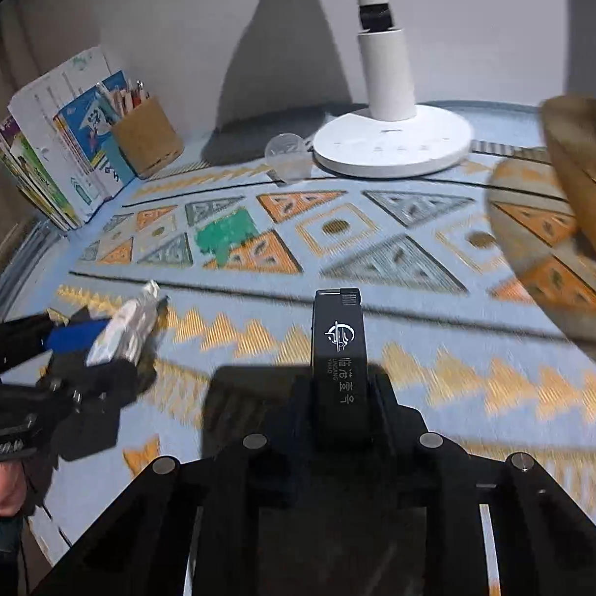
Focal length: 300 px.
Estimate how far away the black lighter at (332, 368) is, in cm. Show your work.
Real span ~ 2.4 cm
Edge pixels: (311, 370), (367, 367)
Apparent span = sqrt((367 - 311)**2 + (370 - 367)**2) = 56 px
Distance = focal length * real span / apparent span = 300 * 2.4 / 56 = 12.9 cm
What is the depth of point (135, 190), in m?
0.386
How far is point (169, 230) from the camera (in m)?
0.268
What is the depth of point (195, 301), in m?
0.197
